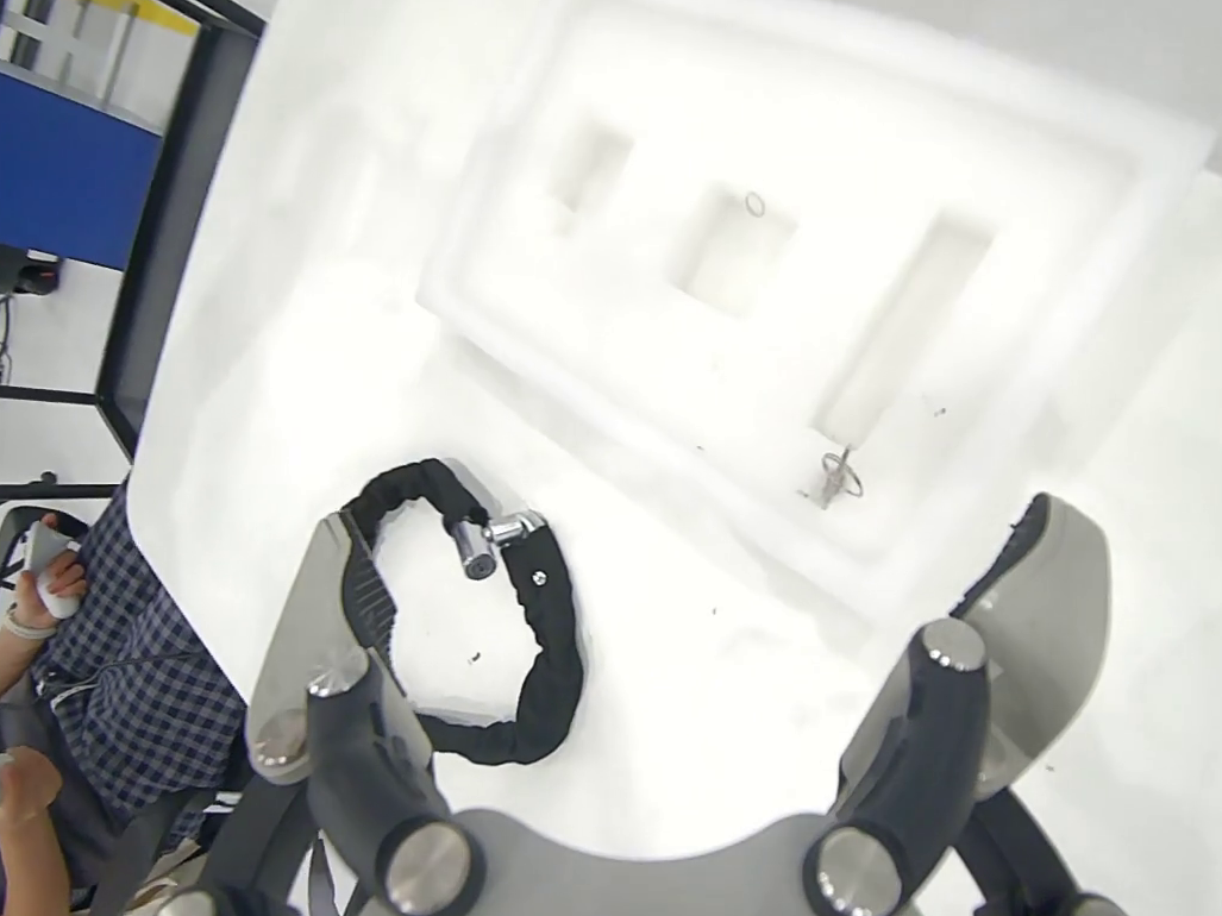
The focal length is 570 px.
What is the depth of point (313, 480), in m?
0.433
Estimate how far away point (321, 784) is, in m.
0.069
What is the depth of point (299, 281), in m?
0.444
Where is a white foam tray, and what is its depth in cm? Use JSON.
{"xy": [758, 230], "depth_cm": 25.0}
